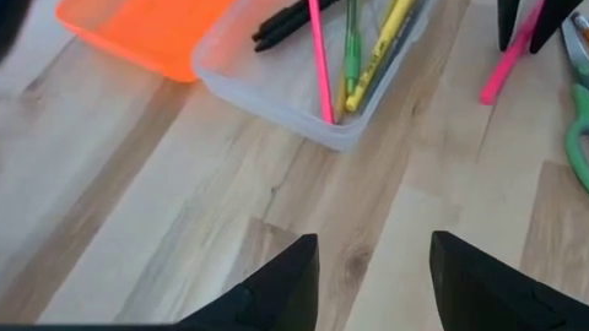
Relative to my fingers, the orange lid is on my left.
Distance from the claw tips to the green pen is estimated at 25.1 centimetres.
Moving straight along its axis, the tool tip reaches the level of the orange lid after 28.3 centimetres.
